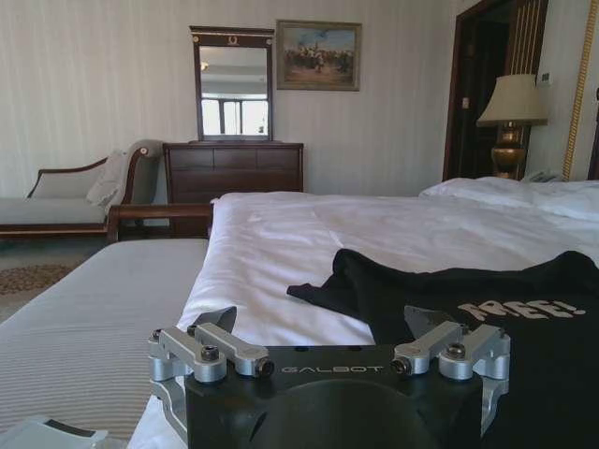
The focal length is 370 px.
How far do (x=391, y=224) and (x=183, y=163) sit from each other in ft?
7.831

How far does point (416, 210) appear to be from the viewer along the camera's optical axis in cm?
130.9

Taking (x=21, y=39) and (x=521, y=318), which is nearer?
(x=521, y=318)

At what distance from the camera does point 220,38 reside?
326.6cm

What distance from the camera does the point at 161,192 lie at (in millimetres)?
3386

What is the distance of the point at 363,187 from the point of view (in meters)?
3.842

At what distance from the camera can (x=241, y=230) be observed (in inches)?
40.98

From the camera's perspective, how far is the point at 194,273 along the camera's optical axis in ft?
3.888

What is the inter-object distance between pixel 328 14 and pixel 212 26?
1082 millimetres

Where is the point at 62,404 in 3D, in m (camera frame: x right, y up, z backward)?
(-0.372, -0.273, -0.570)

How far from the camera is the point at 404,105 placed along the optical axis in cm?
372.1

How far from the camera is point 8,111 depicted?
10.509 ft

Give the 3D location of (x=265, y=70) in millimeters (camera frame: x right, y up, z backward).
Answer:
(-334, 1476, -3414)

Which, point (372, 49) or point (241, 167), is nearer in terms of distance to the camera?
point (241, 167)

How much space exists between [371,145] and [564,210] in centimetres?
266.2

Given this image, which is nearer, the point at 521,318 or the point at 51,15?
the point at 521,318

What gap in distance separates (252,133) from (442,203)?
242.7 cm
